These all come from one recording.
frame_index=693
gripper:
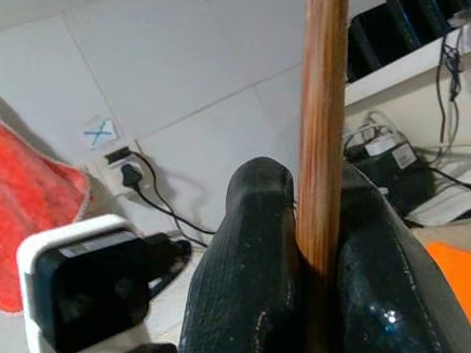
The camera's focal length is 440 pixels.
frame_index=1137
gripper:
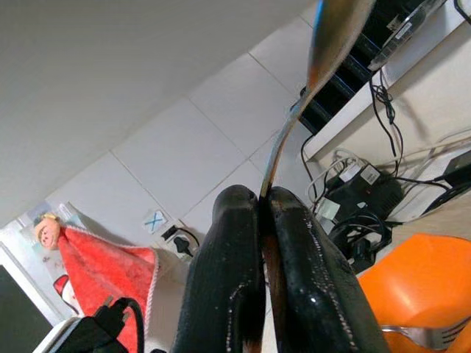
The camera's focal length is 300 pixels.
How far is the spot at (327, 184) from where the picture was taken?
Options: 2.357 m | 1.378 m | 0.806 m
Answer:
0.806 m
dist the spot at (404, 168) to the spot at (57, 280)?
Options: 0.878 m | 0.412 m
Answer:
0.878 m
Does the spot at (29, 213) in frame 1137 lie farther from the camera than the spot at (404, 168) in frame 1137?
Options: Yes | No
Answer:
Yes
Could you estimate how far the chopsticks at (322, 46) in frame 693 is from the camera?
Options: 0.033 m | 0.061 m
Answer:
0.061 m
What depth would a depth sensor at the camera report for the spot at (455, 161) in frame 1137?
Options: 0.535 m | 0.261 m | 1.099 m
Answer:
0.535 m
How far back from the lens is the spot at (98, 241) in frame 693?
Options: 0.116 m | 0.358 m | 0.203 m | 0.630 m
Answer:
0.203 m
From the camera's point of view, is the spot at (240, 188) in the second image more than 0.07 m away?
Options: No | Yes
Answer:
Yes
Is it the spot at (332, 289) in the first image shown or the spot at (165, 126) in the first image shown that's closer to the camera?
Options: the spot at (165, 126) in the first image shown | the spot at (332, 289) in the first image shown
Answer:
the spot at (332, 289) in the first image shown
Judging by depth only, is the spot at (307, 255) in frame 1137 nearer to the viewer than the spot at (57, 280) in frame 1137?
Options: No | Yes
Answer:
Yes
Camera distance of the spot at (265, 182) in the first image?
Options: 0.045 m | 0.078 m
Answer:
0.078 m
